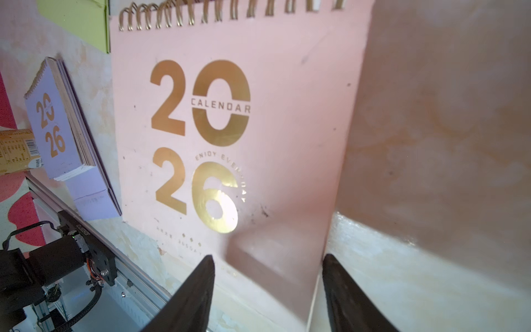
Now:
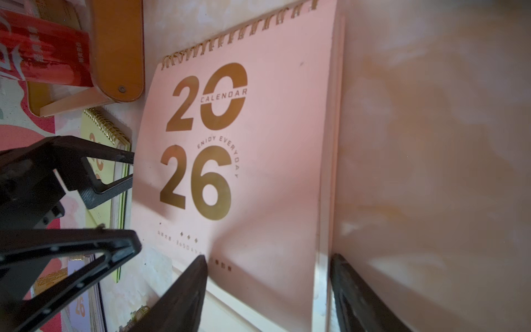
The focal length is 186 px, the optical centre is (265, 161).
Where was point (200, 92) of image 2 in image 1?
moved
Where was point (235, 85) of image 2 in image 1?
moved
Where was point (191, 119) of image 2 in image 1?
moved
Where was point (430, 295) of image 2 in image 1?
out of view
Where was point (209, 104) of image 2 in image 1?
moved
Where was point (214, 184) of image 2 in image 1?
moved
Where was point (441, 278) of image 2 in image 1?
out of view
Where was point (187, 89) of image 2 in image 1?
moved
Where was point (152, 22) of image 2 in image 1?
out of view
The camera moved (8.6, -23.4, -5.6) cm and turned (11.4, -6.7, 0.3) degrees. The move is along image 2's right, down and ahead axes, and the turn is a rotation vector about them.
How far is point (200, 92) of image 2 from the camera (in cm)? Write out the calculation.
In image 1: it moved, so can't triangulate
Estimated depth ≈ 11.6 cm
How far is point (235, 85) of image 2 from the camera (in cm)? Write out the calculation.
In image 1: it moved, so can't triangulate
Estimated depth ≈ 10.1 cm
